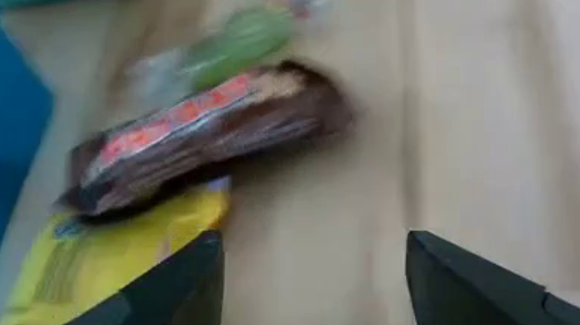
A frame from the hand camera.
> If the dark brown-red candy bar should be pushed away from the yellow packet at (86, 259), do the fingers go on its left or right side in the camera image?
left
> From the camera's view, is it false that the yellow packet at (86, 259) is to the left of the gripper?
no
